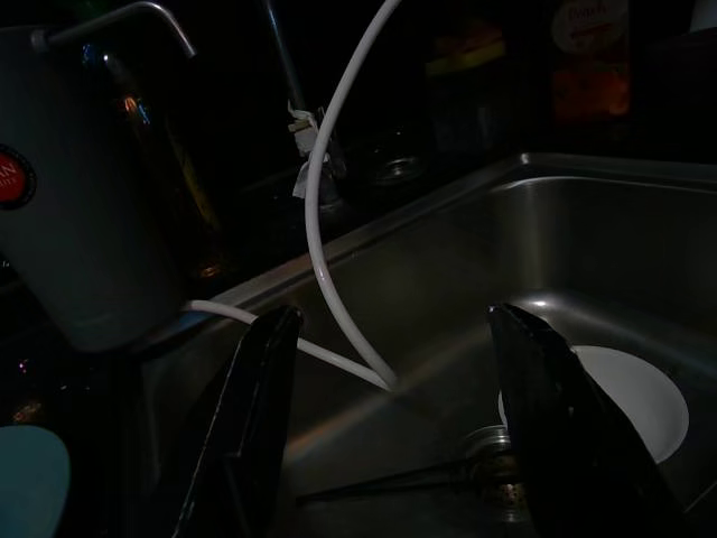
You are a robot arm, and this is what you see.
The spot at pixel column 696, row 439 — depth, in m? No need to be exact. About 0.39 m.
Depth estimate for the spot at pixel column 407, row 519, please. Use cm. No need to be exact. About 40 cm.
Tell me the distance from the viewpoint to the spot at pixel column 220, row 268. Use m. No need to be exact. About 0.44 m.
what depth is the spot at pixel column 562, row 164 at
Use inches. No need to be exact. About 21 in.
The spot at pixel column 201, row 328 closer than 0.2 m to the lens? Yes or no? No.
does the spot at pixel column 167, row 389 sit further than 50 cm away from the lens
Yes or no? No.
